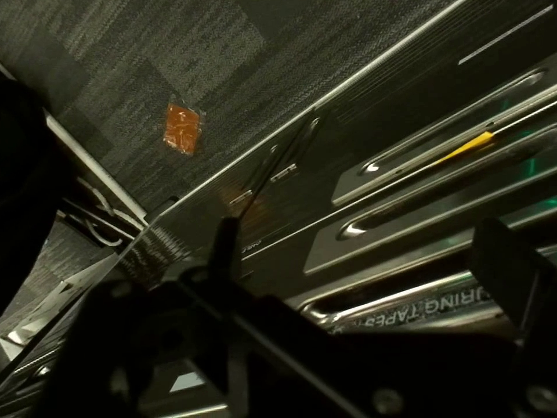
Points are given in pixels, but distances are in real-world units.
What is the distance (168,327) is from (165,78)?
1032 mm

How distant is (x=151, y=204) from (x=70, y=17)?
20.61 inches

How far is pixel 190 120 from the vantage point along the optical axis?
108.6 centimetres

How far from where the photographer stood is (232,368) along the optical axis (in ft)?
0.33

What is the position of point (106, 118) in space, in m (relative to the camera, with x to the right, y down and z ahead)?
(-0.470, -0.248, 1.166)

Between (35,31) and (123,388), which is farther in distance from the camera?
(35,31)

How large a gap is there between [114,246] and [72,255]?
20.1 cm

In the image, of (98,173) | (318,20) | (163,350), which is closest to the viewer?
(163,350)

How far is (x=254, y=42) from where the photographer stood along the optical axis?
0.94m

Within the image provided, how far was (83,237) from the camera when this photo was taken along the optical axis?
4.427 ft

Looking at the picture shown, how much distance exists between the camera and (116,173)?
125.5 cm

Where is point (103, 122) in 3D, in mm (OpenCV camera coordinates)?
(-483, -238, 1179)

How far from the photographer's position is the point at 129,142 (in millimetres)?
1181

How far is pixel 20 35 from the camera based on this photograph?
1.12m

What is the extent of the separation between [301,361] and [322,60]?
0.90m

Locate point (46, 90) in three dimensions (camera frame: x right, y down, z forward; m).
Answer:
(-0.645, -0.328, 1.187)

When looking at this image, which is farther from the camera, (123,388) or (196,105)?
(196,105)

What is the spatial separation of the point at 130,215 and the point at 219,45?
0.59 metres

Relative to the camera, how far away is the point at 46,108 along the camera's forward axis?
1.22 m

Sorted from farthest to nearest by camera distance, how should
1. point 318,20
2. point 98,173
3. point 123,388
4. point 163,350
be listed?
point 98,173 → point 318,20 → point 163,350 → point 123,388

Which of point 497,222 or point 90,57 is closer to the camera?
point 497,222

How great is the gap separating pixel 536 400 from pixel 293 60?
3.043 ft

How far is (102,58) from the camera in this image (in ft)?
3.54
